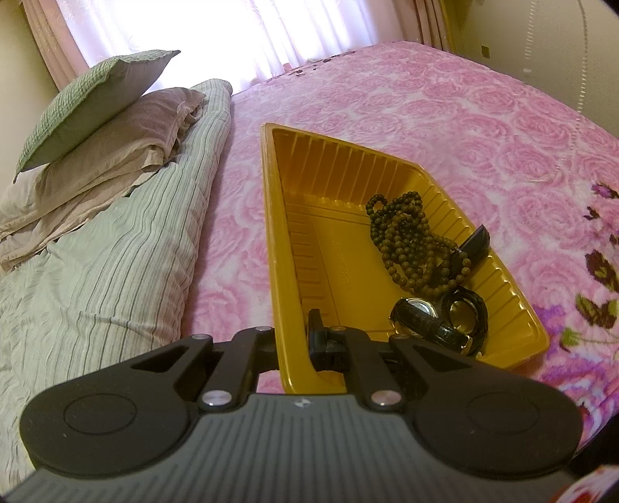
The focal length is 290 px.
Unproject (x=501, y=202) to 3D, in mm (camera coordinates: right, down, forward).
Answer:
(245, -54, 292)

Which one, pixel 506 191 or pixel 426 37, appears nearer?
pixel 506 191

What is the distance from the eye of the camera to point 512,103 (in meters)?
0.43

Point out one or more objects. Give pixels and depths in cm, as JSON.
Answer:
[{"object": "black watch", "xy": [437, 321], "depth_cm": 17.8}, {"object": "yellow tray", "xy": [387, 163], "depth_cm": 29.9}, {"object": "striped green quilt", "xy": [108, 255], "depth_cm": 30.0}]

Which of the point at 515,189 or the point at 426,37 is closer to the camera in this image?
the point at 515,189

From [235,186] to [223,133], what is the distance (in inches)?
9.84

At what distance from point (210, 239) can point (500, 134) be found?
0.51 metres

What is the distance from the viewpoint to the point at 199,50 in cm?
141.2

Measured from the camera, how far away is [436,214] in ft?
0.90

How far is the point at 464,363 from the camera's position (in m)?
0.07

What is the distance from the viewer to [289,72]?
1.12 m

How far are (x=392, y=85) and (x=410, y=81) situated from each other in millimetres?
54

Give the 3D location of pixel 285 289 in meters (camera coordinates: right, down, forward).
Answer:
(-0.008, 0.020, 0.126)

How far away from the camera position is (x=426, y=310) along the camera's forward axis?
0.19 metres

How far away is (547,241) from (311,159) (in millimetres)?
277

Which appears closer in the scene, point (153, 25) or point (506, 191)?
point (506, 191)

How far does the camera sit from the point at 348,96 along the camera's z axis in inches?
27.80

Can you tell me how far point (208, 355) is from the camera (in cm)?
8.7
